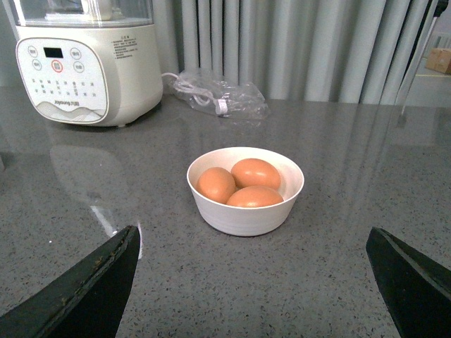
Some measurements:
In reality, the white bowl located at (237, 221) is 4.1 in wide.
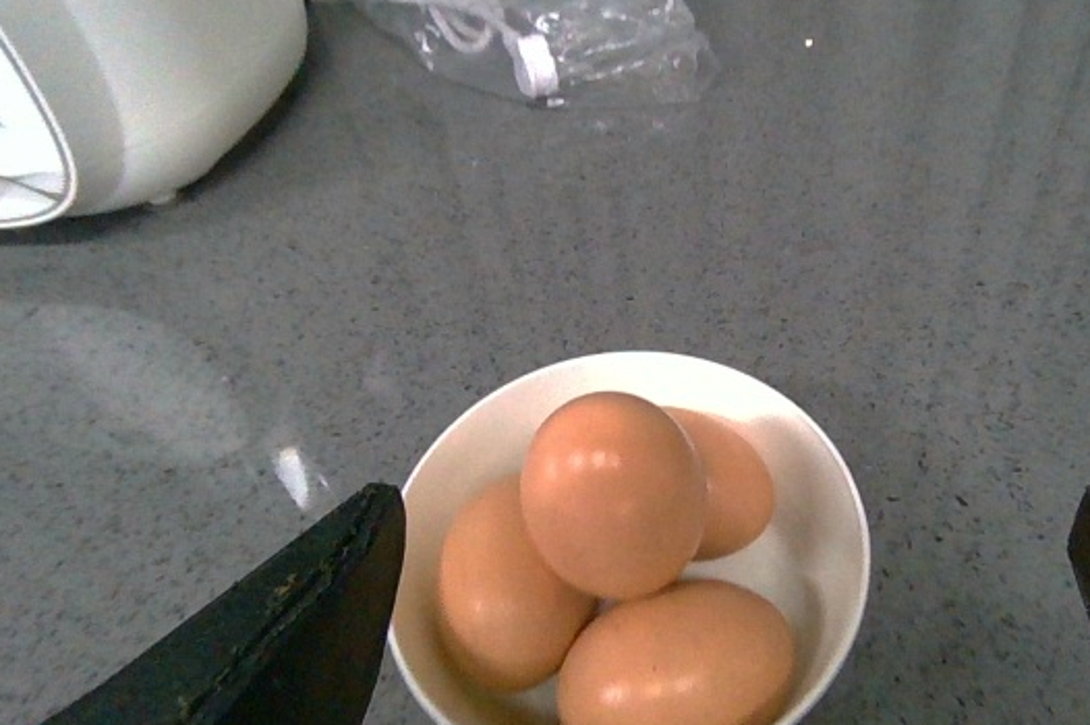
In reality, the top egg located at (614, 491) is 1.6 in wide.
